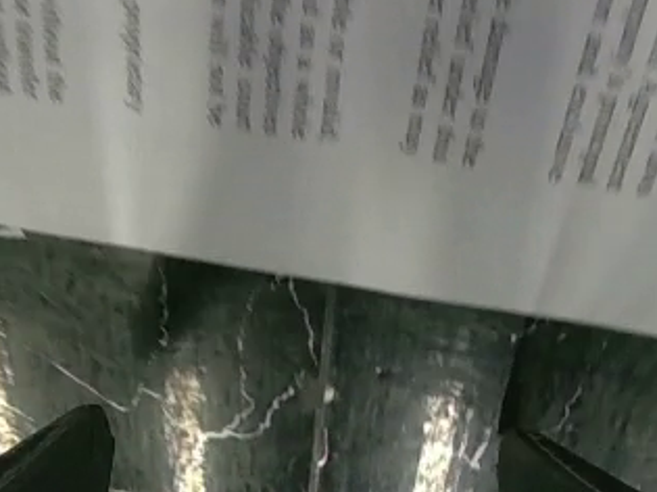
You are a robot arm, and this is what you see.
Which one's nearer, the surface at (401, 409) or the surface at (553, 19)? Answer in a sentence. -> Pretty sure it's the surface at (553, 19).
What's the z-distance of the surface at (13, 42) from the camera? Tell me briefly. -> Depth: 13 cm.
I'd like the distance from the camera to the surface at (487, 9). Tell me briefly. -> 11 cm, roughly.
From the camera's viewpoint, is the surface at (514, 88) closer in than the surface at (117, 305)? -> yes
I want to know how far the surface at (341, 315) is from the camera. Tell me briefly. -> Around 14 cm.
